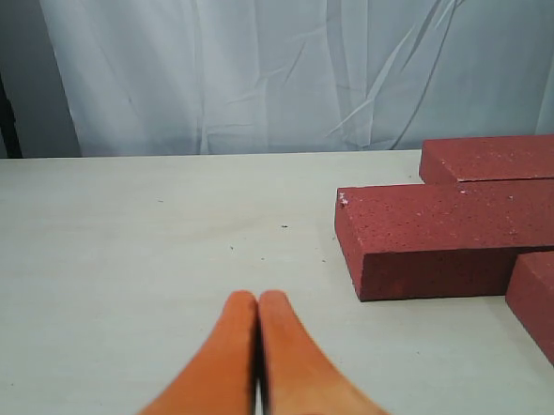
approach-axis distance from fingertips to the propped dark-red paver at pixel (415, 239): 256 mm.
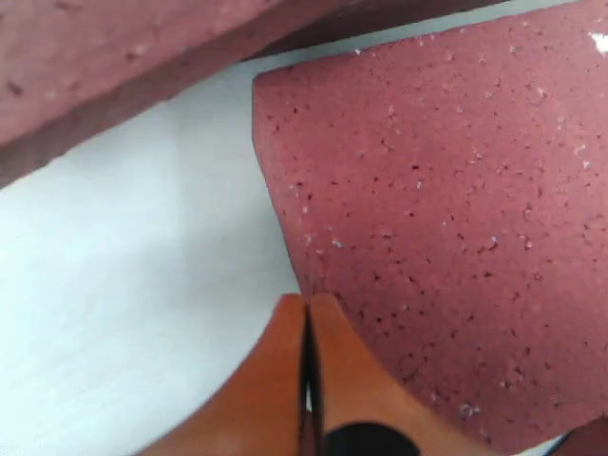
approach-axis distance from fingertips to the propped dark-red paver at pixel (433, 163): 25 mm.
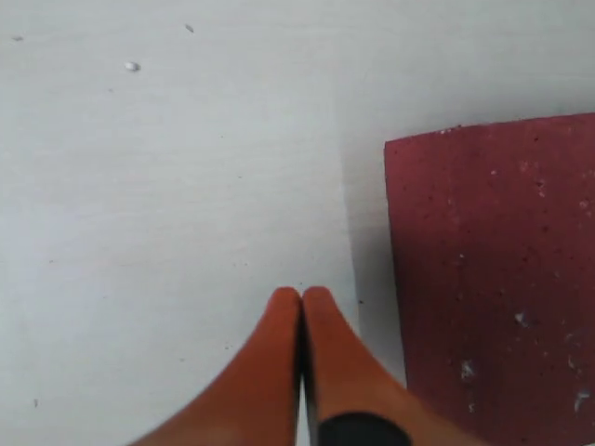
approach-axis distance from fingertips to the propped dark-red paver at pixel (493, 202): 39 mm.
